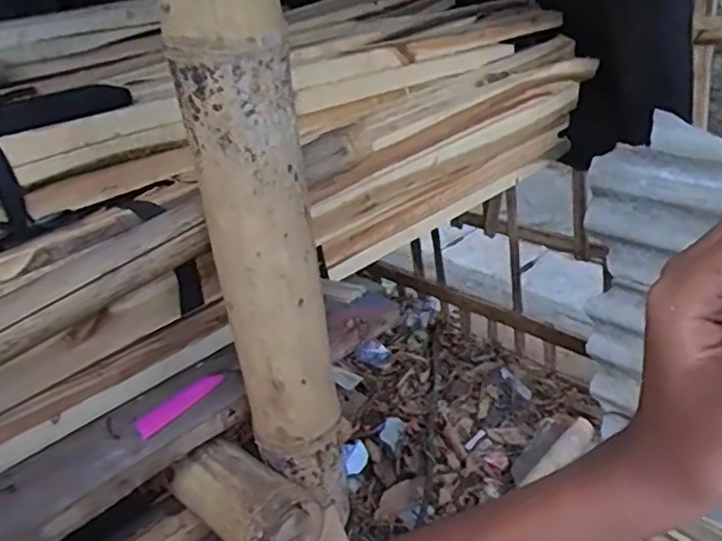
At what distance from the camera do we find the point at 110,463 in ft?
1.96

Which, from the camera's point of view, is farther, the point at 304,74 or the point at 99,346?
the point at 304,74

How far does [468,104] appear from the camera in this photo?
0.87 metres

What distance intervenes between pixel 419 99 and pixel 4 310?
55.7cm

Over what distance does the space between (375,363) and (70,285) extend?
3.533 ft

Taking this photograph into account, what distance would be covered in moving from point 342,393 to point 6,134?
98.8 cm

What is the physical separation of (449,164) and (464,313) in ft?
2.69

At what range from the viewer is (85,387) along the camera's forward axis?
2.191 feet

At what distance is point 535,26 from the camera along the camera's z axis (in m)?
1.06

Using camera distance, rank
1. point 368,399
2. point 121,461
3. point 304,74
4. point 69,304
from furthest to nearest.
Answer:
1. point 368,399
2. point 304,74
3. point 121,461
4. point 69,304

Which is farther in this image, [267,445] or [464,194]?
[464,194]

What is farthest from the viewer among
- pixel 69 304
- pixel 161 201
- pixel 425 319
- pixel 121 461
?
pixel 425 319

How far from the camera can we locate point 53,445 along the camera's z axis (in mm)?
651

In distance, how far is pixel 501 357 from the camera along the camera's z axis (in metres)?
1.52

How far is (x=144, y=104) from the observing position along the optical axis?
25.50 inches

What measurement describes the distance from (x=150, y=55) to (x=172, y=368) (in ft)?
2.15

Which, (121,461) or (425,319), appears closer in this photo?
(121,461)

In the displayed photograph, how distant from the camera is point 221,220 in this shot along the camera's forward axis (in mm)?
514

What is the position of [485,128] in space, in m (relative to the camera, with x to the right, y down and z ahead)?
(0.174, -0.200, 0.899)

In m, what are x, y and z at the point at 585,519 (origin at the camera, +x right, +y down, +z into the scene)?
(0.091, 0.101, 0.260)

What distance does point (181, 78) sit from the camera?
46.3 centimetres

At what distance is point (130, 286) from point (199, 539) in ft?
0.94

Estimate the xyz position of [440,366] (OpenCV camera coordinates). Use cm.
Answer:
(19.5, 23.1, 156.8)
